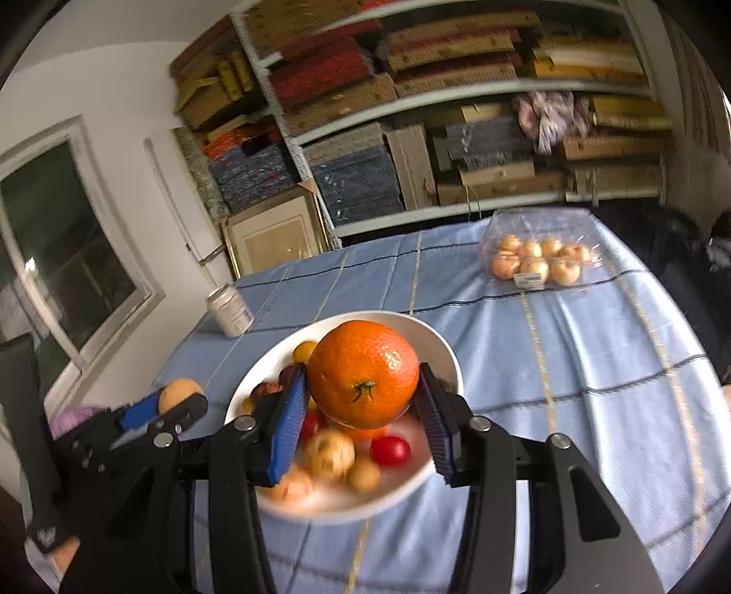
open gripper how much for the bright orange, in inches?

1.8 inches

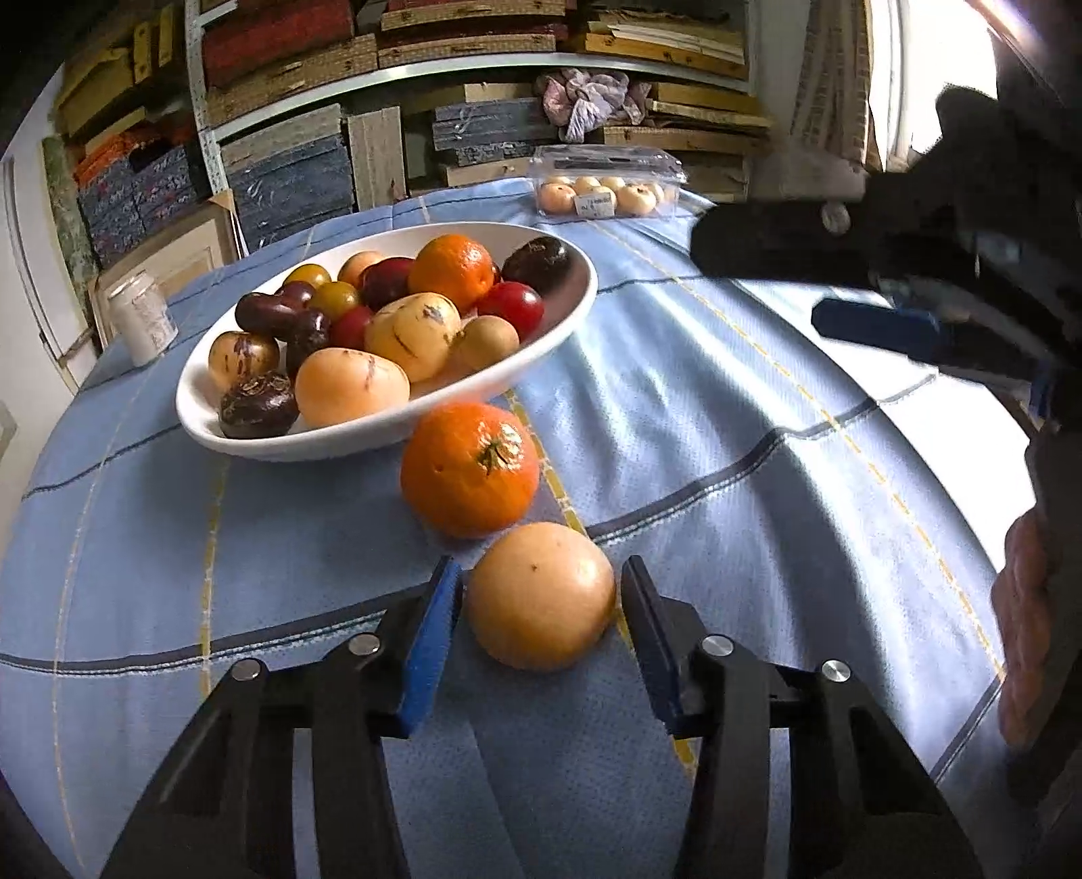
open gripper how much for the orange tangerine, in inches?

1.7 inches

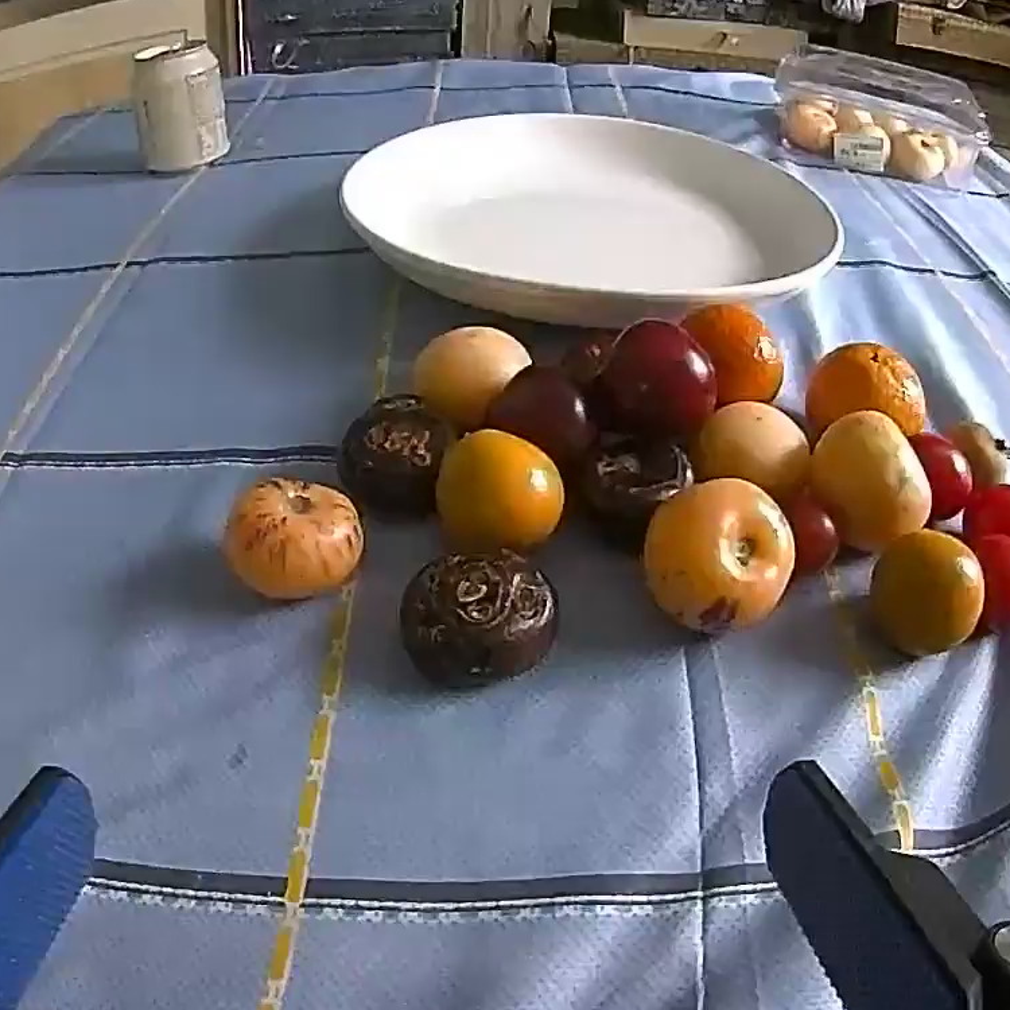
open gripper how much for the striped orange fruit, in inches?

1.6 inches

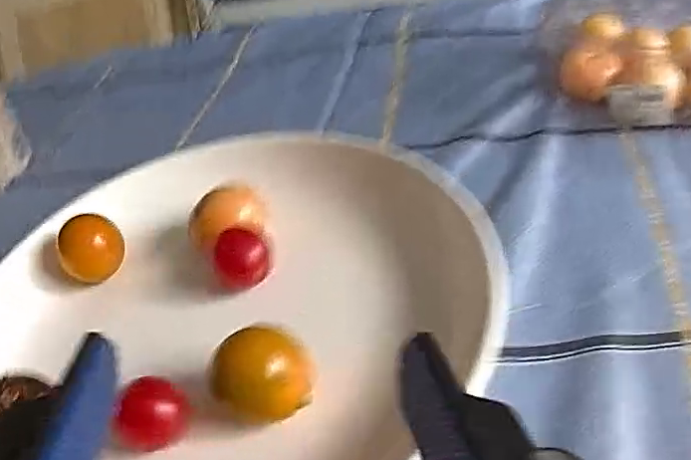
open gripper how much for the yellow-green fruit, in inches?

1.5 inches

